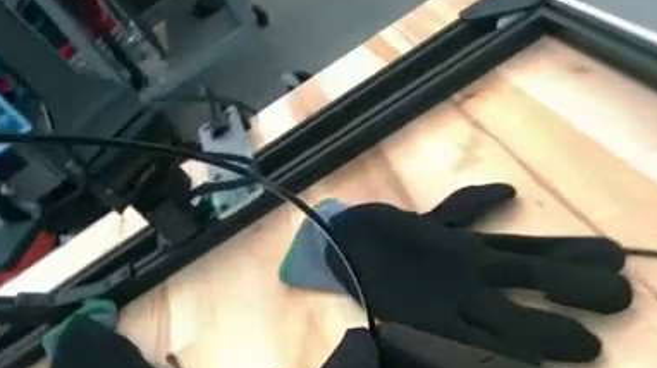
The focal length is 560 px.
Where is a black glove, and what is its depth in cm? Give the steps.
Location: (435, 269)
Endpoints: (333, 219), (627, 305)
Span in the image = √((627 - 333)² + (305 - 219)²) = 306 px
Actual span ≈ 19.7 cm
Distance from the camera = focal length × actual span / span in the image = 560 × 19.7 / 306 = 36.1 cm
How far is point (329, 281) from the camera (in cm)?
40.3
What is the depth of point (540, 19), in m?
0.47
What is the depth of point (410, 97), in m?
0.48
